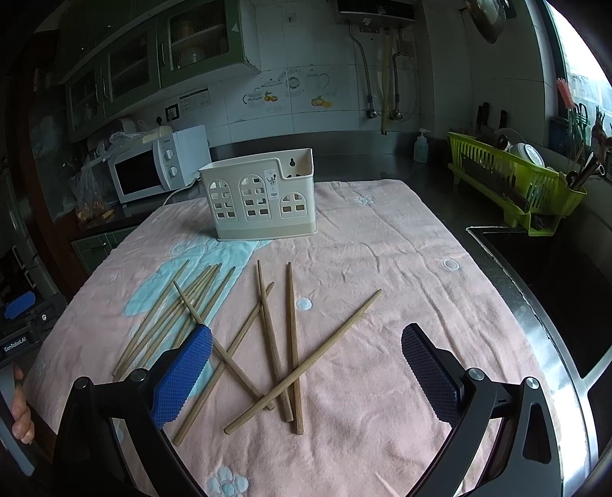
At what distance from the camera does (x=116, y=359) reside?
219mm

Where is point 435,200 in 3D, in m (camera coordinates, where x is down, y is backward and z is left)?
(-0.164, -0.557, -0.355)

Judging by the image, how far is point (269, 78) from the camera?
0.881 m

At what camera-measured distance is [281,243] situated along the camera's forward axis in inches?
15.86

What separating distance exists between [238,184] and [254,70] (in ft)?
2.786

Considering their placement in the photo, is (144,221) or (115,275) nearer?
(115,275)

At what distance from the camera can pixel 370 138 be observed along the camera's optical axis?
1037 mm

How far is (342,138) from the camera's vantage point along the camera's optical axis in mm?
1047

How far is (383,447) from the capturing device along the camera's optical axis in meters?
0.140

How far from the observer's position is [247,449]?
0.149 meters

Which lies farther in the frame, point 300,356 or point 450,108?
point 450,108

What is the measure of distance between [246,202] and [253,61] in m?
0.792

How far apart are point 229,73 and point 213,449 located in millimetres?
1187

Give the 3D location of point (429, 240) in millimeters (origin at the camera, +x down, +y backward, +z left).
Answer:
(-34, -365, -213)

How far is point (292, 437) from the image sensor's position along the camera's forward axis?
0.521 feet

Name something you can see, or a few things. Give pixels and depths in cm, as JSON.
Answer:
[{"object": "pink towel", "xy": [382, 267], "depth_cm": 32.5}]

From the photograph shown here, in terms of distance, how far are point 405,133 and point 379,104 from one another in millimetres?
201

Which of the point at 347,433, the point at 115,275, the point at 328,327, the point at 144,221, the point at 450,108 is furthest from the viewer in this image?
the point at 450,108
